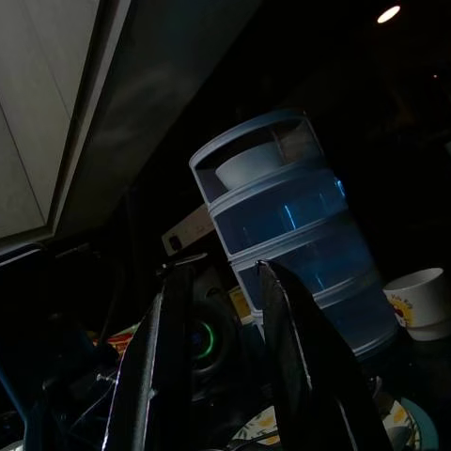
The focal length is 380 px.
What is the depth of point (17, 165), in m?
1.261
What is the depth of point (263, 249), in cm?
58.0
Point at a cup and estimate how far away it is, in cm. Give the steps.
Position in the image: (420, 300)
Opposite edges: (411, 273), (433, 340)
Span in the image = sqrt((433 - 411)**2 + (340 - 273)**2) = 71 px
Actual span ~ 9.8 cm
Depth = focal length * actual span / span in the image = 380 * 9.8 / 71 = 52.5 cm
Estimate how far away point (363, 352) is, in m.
0.534
